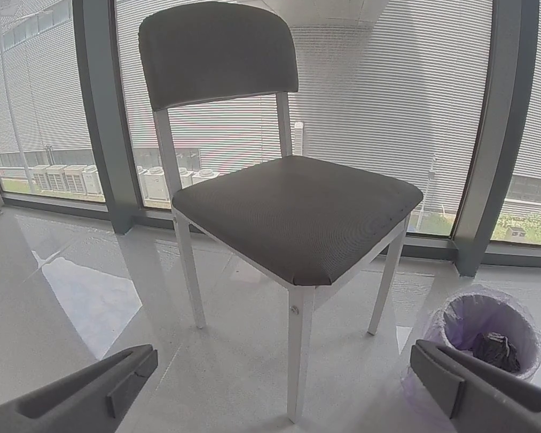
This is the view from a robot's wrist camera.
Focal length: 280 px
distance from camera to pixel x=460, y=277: 83.2cm
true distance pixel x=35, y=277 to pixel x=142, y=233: 48.1cm
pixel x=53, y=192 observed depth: 129.6cm
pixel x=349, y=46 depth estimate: 74.0cm
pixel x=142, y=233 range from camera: 114.9cm
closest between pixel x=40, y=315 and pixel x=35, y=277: pixel x=40, y=315
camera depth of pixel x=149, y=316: 76.2cm
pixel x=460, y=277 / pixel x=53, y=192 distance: 195.4cm
